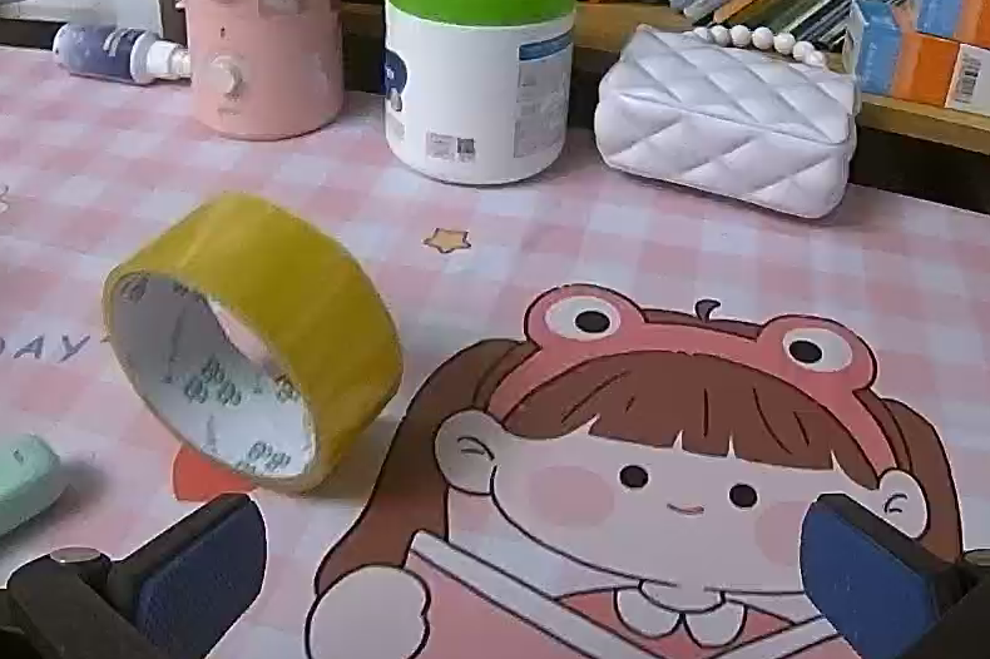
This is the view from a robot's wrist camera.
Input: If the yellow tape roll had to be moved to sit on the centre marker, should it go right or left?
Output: right
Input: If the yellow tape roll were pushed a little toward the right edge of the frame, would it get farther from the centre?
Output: no
